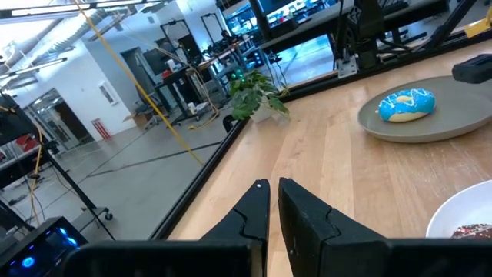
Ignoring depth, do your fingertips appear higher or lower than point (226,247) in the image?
Higher.
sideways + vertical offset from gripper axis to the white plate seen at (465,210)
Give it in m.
0.193m to the right, then 0.084m down.
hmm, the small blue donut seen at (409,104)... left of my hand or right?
Right.
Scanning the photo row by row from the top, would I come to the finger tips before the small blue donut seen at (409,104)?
No.
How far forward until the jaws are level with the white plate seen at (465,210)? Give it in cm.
About 9.8cm.
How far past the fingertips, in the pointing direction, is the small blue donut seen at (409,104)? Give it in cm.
About 29.3cm.
